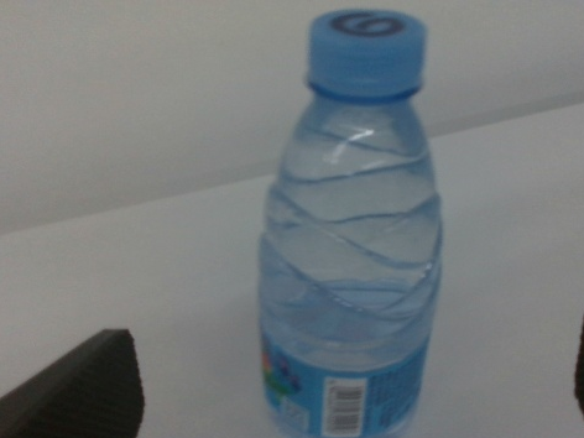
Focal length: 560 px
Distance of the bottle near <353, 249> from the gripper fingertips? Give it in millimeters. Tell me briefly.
Approximately 58 millimetres.
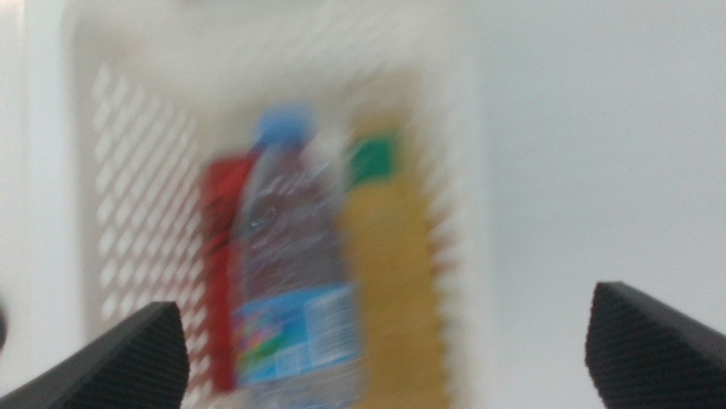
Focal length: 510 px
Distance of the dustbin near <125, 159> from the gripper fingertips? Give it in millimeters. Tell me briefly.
Approximately 205 millimetres.
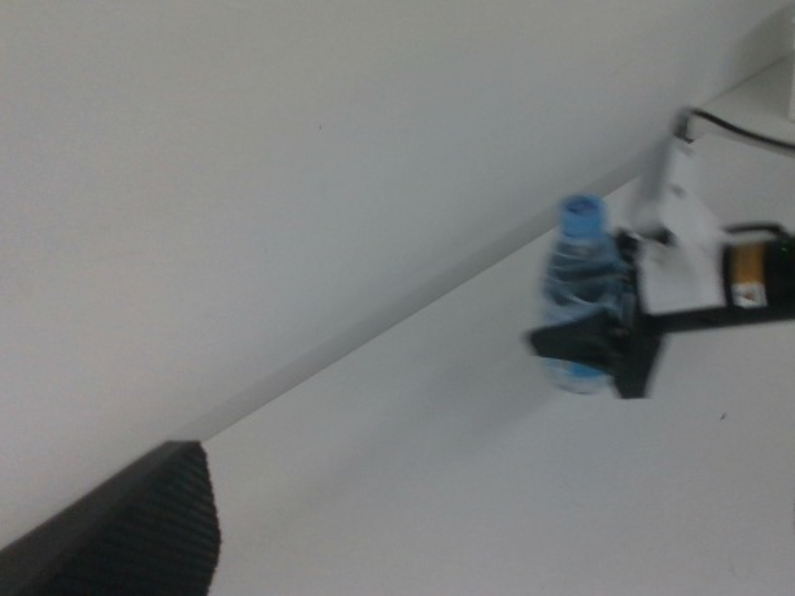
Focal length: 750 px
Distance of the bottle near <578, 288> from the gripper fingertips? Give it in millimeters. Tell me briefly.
Approximately 385 millimetres.
